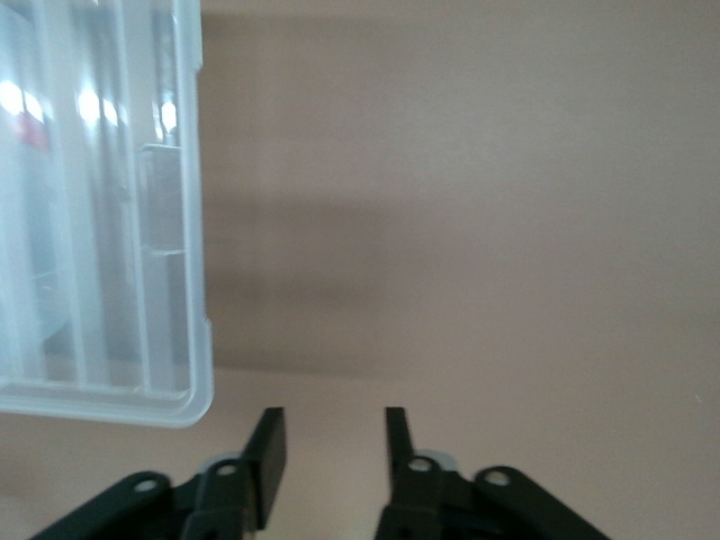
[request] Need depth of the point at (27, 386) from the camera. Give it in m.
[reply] 0.410 m
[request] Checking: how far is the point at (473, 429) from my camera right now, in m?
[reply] 0.568 m
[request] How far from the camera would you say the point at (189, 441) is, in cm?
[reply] 60.7 cm
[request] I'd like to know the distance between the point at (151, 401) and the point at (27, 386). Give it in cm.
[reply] 12.6 cm
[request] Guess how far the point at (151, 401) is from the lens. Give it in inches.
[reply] 15.6 in
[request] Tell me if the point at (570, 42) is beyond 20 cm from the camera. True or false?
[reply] true
